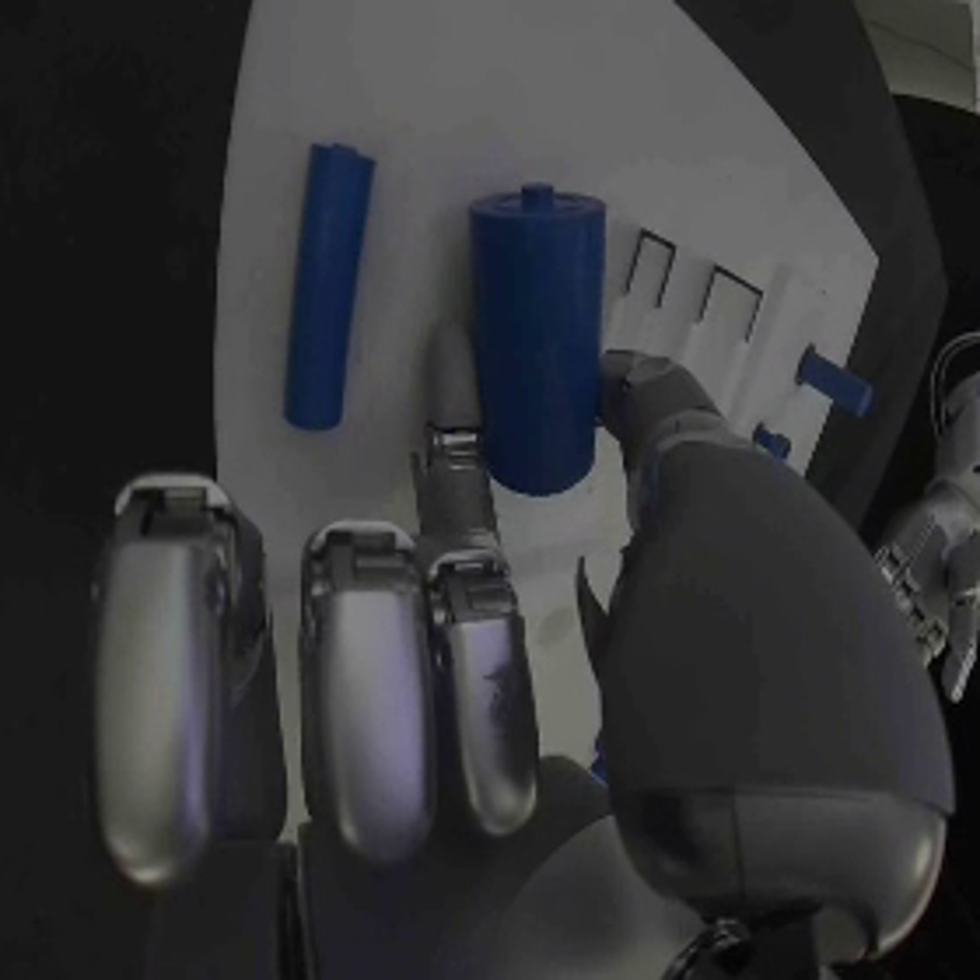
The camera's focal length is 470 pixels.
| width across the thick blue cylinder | 33 mm. |
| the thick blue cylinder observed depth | 109 mm. |
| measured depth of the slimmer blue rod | 92 mm. |
